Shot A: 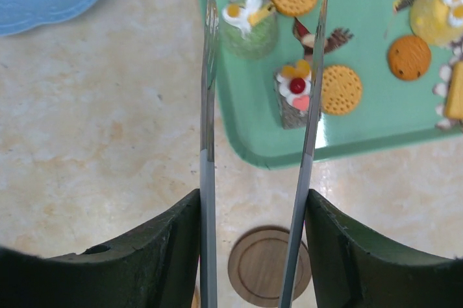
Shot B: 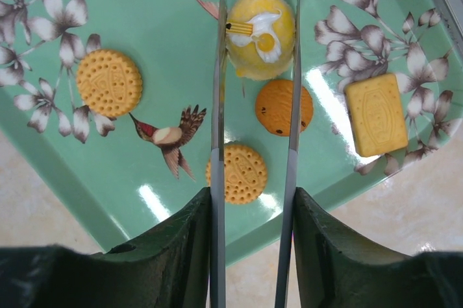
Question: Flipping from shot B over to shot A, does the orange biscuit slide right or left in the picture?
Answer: right

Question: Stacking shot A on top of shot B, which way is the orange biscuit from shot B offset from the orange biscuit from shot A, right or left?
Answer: left

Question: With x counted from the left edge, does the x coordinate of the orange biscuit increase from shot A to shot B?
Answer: no

